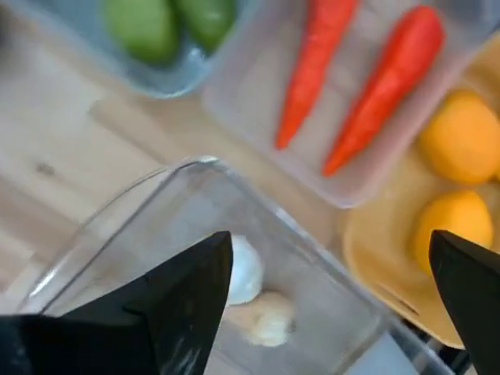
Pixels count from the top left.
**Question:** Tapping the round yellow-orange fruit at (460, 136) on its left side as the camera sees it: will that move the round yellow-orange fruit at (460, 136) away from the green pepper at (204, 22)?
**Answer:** Yes

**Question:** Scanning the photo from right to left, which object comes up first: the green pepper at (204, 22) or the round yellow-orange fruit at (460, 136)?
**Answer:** The round yellow-orange fruit

